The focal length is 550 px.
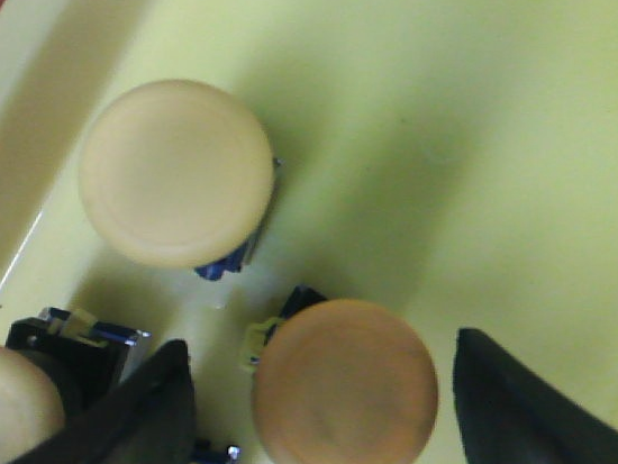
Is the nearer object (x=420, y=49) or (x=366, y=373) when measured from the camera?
(x=366, y=373)

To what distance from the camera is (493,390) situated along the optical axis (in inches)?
3.64

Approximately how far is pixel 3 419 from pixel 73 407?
0.074 ft

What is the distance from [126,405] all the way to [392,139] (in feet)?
0.434

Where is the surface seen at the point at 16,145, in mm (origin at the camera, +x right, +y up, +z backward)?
(-86, 26, -166)

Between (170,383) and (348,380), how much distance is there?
36mm

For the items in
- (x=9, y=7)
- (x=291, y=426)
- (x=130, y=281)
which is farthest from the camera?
(x=130, y=281)

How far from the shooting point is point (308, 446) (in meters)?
0.110

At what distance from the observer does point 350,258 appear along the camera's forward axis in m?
0.189

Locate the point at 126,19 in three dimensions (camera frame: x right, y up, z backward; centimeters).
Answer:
(-5.9, 6.9, -18.2)

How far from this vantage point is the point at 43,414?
0.367ft

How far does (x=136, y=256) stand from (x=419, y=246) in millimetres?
107

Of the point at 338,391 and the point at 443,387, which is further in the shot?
the point at 443,387

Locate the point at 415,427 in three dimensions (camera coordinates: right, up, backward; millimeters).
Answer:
(21, -39, -111)

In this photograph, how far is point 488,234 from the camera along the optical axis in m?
0.190

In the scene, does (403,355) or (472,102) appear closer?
(403,355)

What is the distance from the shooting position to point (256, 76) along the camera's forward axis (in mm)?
190

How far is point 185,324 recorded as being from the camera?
0.609ft

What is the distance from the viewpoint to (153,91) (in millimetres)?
111

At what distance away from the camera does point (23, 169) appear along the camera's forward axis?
0.564ft

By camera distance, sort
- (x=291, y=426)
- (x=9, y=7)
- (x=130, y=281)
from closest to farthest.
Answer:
1. (x=291, y=426)
2. (x=9, y=7)
3. (x=130, y=281)

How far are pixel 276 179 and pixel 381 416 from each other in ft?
0.324

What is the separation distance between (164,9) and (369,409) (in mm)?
149
